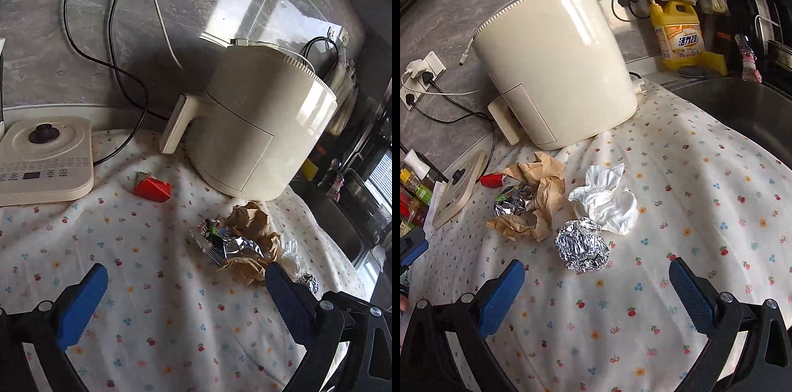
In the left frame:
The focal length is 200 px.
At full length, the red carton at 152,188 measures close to 5.1 cm.
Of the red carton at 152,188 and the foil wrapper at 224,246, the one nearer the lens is the foil wrapper.
